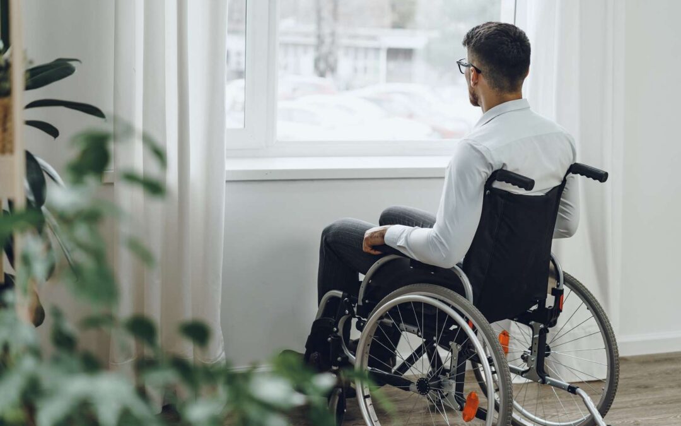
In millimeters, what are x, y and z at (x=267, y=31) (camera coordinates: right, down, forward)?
(-259, -647, 2566)

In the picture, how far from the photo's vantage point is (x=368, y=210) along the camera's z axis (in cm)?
259

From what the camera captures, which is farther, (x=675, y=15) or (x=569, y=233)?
(x=675, y=15)

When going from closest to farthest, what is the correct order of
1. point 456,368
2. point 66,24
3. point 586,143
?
point 456,368 → point 66,24 → point 586,143

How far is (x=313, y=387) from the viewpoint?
445 millimetres

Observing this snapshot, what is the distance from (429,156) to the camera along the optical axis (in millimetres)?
2887

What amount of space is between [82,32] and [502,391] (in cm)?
160

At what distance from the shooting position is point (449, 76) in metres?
2.88

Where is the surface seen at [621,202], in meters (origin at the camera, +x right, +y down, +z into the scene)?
(1.06, -0.04, 2.71)

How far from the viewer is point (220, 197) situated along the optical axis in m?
2.25

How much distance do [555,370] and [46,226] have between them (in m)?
1.78

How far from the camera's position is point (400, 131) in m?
2.87

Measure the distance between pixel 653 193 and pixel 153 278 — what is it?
192cm

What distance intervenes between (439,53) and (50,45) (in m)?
1.44

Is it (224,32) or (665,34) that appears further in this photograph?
(665,34)

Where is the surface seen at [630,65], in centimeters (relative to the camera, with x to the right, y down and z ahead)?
(109, -56, 271)

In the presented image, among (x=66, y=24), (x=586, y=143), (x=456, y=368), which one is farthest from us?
(x=586, y=143)

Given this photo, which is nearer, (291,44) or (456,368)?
(456,368)

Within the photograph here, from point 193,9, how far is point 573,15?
4.22 ft

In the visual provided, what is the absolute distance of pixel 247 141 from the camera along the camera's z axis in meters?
2.64

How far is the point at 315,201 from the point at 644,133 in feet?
4.27

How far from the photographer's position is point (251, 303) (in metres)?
2.53

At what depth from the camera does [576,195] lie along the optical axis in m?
2.02
